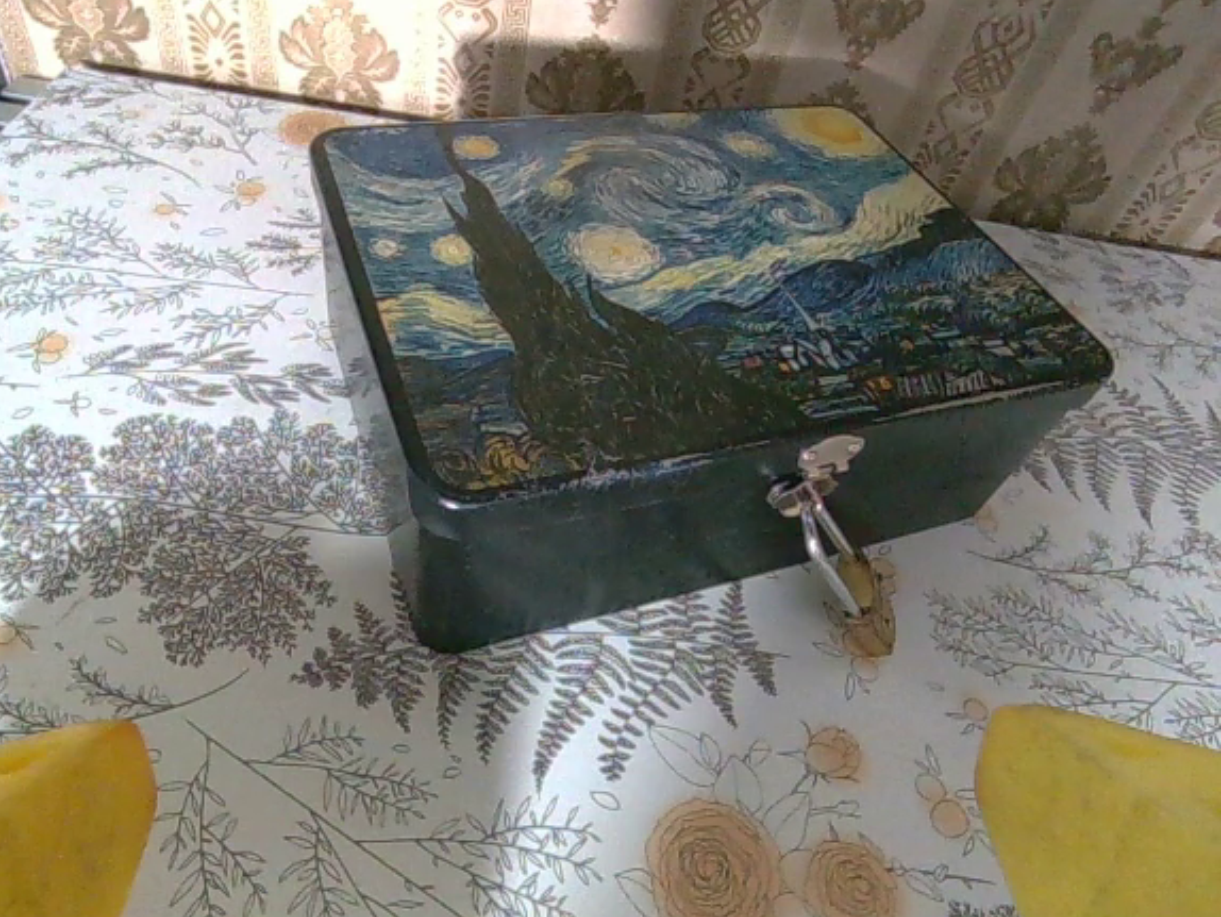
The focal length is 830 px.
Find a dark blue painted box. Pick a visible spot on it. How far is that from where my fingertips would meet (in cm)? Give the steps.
Where the fingertips would meet: pixel (563, 755), depth ≈ 9.4 cm
Dark blue painted box: pixel (605, 318), depth ≈ 25.8 cm
Ahead = object depth − fingertip depth = 25.8 − 9.4 = 16.4 cm
Right of the fingertips ≈ 1.6 cm
Down from the fingertips ≈ -7.6 cm
Distance = √(ahead² + right² + down²) = √(16.4² + 1.6² + (-7.6)²) = 18.1 cm
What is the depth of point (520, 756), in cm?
25.3
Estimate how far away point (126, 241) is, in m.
0.379
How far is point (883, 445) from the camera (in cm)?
25.7
